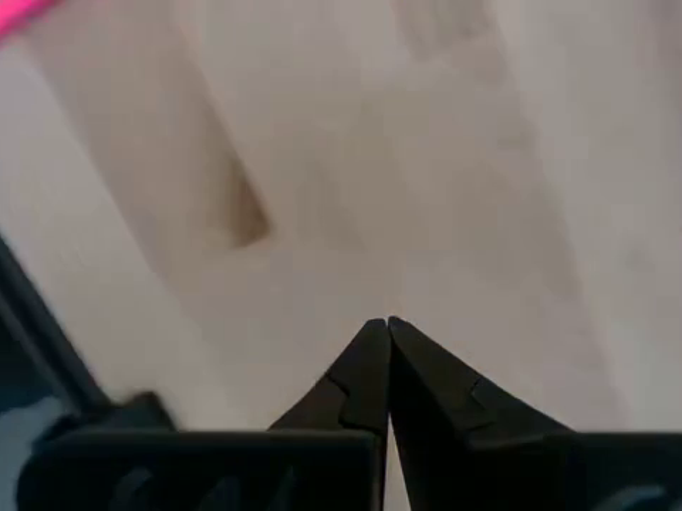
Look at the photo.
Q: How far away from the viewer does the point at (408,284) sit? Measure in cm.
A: Roughly 17.0 centimeters from the viewpoint.
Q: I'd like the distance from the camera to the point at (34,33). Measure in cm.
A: It's 14.6 centimeters away.
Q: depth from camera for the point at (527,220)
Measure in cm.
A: That's 16.4 centimeters.
